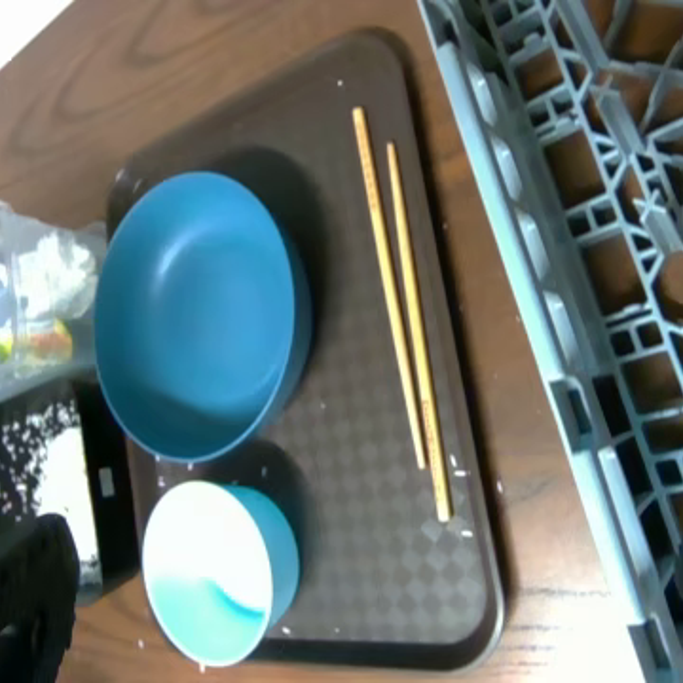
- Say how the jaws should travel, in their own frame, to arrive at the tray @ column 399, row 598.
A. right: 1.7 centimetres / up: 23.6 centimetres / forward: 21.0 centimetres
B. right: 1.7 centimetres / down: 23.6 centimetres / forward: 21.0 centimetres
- B
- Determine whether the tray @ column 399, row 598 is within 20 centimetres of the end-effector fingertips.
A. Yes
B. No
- B
